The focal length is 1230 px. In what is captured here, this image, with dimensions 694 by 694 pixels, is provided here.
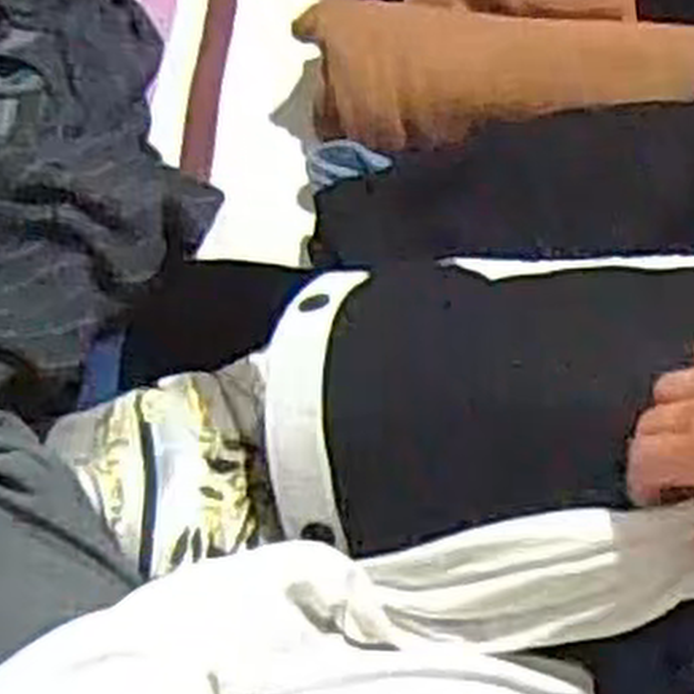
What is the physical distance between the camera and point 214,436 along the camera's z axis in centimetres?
65.6

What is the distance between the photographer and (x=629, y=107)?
0.76 meters

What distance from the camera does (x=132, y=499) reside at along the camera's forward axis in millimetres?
625

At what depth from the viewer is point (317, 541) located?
0.61 meters

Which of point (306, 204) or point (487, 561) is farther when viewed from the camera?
point (306, 204)

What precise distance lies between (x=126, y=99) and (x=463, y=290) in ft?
1.14

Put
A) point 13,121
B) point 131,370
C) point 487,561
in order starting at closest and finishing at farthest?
point 487,561 < point 131,370 < point 13,121

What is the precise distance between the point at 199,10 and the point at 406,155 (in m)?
0.23

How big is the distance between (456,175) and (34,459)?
0.31 meters

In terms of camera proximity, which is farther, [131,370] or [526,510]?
[131,370]

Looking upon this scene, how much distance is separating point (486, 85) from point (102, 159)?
24.7cm

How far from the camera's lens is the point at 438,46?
789 mm

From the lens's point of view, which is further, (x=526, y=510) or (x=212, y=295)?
(x=212, y=295)

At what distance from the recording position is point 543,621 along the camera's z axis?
0.58m

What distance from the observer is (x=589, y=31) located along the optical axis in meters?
0.79

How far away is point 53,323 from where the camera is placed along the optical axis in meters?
0.72

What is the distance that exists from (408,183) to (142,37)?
248 millimetres

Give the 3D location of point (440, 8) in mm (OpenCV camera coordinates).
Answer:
(62, -228, 811)

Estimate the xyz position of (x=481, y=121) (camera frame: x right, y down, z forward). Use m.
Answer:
(0.085, -0.143, 0.771)

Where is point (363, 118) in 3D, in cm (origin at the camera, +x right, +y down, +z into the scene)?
(1.1, -14.7, 78.7)

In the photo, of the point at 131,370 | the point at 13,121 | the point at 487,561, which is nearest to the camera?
the point at 487,561

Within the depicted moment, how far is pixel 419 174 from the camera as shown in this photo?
77.6cm

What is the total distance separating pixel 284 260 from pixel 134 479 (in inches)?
8.55
